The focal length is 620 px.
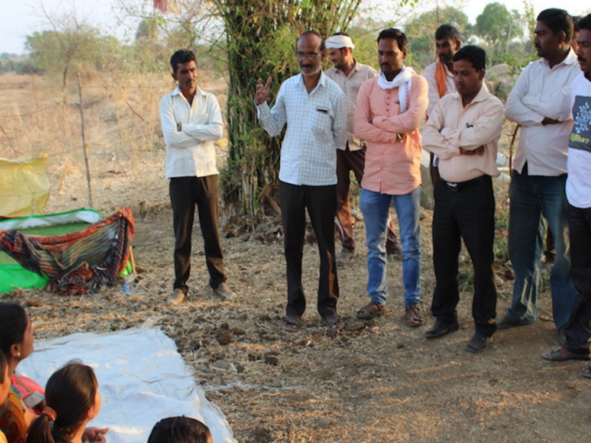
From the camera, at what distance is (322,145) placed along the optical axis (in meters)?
4.35

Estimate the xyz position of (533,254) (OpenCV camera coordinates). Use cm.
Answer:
(160, 22, 409)

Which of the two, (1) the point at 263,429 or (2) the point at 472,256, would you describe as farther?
(2) the point at 472,256

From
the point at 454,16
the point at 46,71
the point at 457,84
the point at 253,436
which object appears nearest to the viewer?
the point at 253,436

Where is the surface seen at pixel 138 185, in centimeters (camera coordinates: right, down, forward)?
(-245, -57, 980)

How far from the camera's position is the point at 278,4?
654 cm

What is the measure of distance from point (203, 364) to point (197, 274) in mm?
1918

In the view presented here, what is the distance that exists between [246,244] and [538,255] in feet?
11.3

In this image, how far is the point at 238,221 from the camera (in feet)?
23.8

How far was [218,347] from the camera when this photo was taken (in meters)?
4.32

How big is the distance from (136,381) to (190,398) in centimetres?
40

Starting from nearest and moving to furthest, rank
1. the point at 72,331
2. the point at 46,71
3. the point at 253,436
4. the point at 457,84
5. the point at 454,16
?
the point at 253,436 → the point at 457,84 → the point at 72,331 → the point at 454,16 → the point at 46,71

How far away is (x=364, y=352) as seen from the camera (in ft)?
13.6

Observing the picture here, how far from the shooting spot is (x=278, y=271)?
591 centimetres

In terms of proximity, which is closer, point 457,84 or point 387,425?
point 387,425

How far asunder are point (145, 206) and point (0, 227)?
2227 mm

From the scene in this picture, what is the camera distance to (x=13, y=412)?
96.1 inches

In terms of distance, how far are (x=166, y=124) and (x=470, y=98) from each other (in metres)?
2.42

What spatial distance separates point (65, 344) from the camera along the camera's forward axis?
173 inches

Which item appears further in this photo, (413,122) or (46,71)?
(46,71)

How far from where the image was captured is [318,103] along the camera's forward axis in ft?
14.3

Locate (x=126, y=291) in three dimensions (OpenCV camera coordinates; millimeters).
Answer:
(-1489, 618, 5544)

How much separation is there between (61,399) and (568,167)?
113 inches
